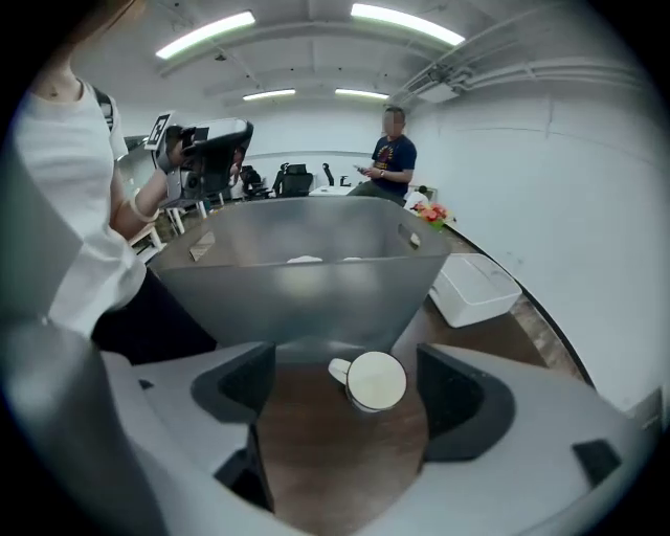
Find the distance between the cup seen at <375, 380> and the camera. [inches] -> 6.8
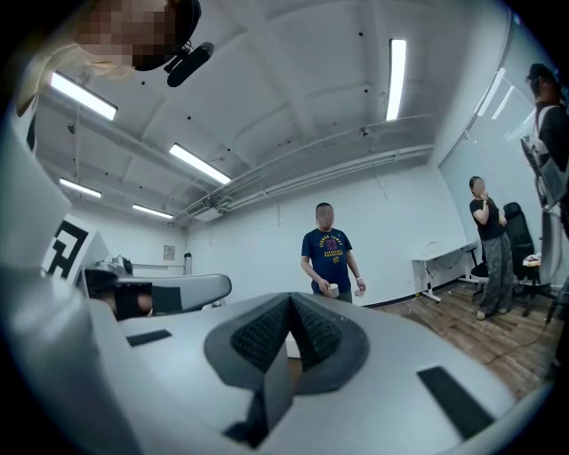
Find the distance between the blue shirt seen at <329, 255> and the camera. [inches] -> 45.3
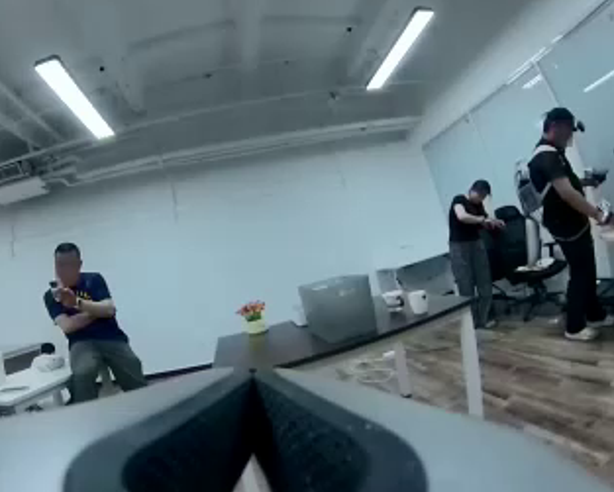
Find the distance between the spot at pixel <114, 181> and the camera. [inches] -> 139.8
